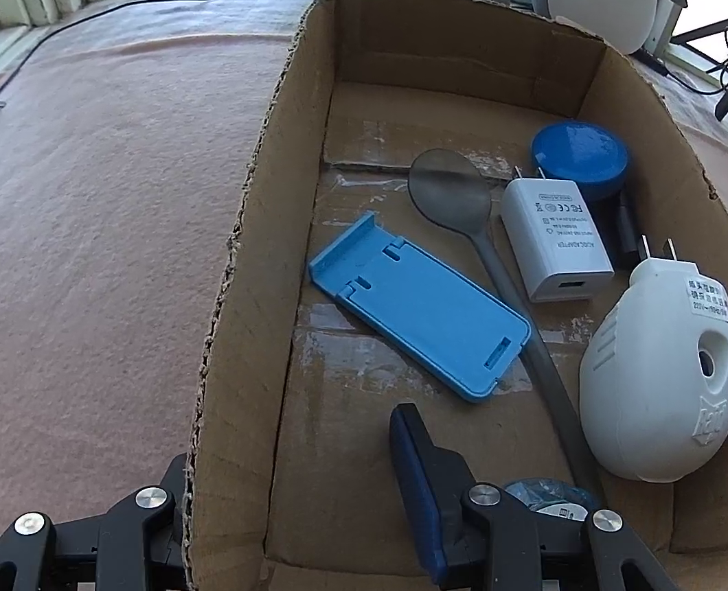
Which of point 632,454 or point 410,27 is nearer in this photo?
point 632,454

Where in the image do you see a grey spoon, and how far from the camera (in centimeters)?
(450,187), 18.3 centimeters

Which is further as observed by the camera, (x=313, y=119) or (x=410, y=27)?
(x=410, y=27)

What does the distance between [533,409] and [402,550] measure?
0.06 metres

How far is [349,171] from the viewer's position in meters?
0.18

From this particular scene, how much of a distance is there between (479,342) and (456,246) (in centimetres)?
4.6

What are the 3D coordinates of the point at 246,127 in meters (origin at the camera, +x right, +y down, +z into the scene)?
(-0.061, -0.091, 0.207)

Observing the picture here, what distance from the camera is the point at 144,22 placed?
11.84 inches

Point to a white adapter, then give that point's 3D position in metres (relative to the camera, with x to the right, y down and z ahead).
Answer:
[557, 238], at (0.074, -0.022, 0.148)

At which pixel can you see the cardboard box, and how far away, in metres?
(243, 290), 0.093 metres

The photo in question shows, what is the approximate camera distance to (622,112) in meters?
0.18

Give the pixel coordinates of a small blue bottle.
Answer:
(547, 497)

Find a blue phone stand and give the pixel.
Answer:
(415, 307)

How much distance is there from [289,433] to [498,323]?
0.258 feet

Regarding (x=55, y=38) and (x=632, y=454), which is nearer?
(x=632, y=454)

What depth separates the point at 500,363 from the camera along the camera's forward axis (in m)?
0.13

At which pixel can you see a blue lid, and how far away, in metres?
(581, 158), 0.173 metres

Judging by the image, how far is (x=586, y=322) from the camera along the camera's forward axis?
0.508ft

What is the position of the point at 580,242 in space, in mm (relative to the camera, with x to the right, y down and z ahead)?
(85, -21, 148)

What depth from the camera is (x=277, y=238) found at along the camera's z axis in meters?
0.12

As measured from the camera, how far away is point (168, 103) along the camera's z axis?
220mm

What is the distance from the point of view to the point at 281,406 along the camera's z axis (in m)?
0.13

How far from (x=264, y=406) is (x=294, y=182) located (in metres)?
0.07
